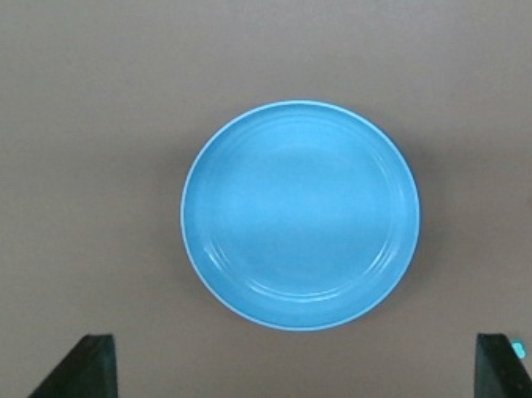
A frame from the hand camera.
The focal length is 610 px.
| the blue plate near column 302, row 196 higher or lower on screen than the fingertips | higher |
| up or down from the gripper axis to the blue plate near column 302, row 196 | down |
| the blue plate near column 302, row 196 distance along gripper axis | 0.359 m |
